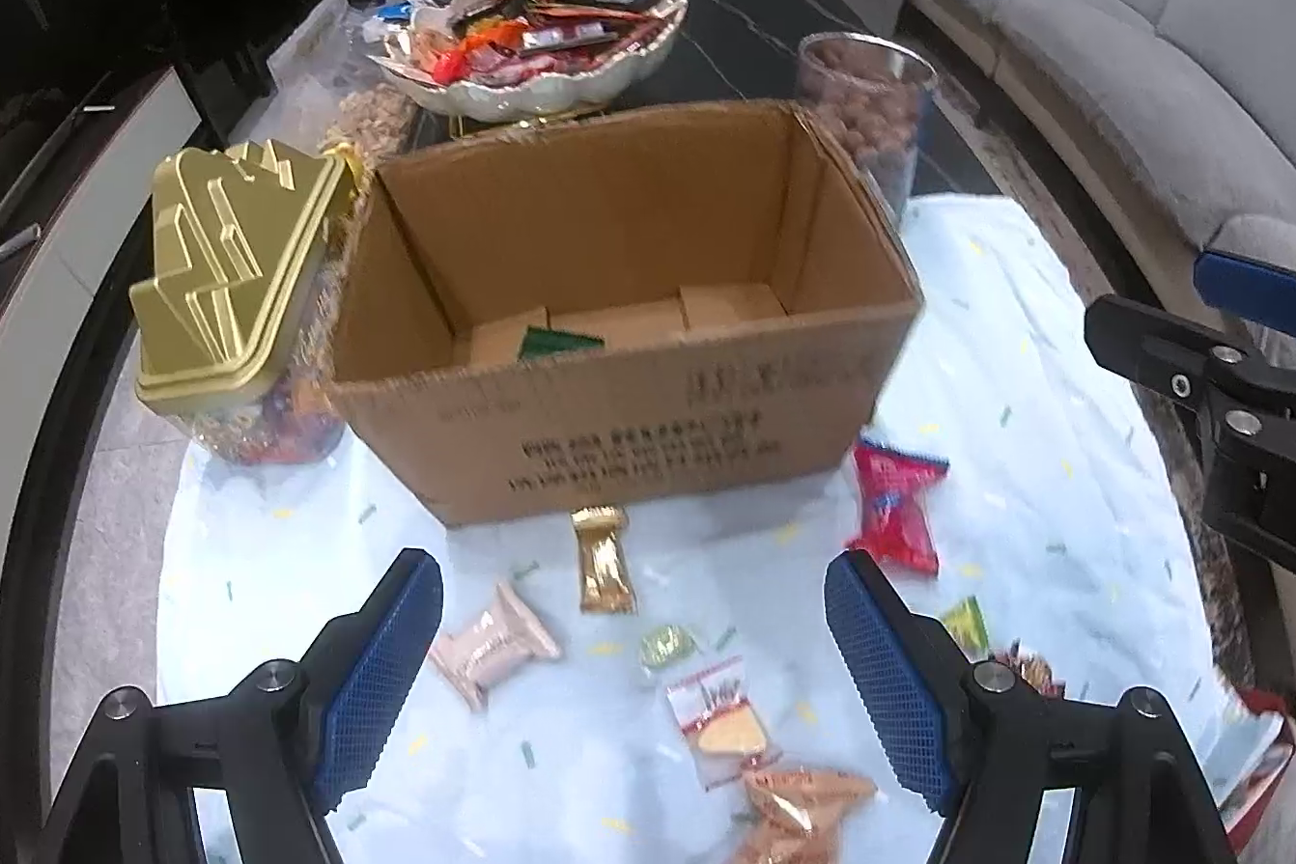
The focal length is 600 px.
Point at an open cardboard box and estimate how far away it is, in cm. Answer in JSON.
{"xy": [641, 440], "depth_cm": 26.0}
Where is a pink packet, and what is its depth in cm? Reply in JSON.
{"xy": [496, 643], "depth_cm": 27.4}
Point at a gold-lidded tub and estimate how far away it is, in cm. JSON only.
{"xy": [236, 266], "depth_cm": 29.0}
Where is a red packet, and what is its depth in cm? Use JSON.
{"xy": [897, 508], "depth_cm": 28.9}
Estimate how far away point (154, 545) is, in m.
0.78
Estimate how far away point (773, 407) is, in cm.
25.0
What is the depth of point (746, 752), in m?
0.25
